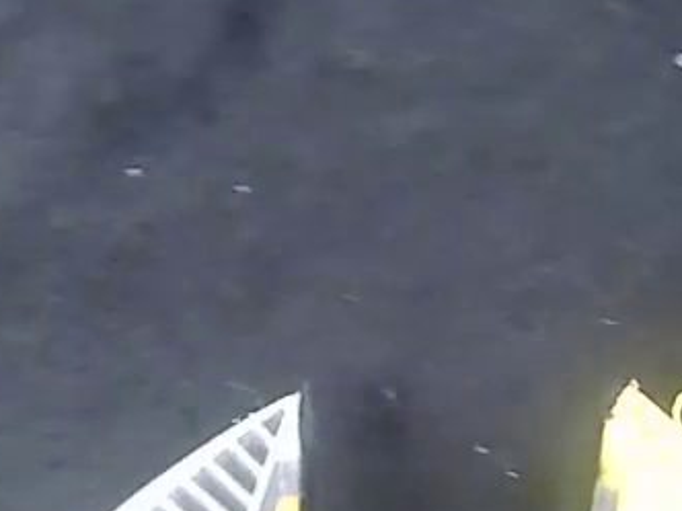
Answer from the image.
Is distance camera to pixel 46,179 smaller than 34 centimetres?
Yes

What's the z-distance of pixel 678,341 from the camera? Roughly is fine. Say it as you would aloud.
Fourteen centimetres

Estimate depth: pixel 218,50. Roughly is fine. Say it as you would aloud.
Fourteen centimetres

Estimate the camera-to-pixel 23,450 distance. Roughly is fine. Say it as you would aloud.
Fourteen centimetres

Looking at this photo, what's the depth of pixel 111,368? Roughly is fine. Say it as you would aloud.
Fourteen centimetres

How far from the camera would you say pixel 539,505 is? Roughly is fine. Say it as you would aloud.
Fourteen centimetres

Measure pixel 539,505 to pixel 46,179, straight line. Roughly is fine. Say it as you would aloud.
Nine centimetres

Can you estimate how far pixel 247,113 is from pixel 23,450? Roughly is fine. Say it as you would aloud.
Six centimetres

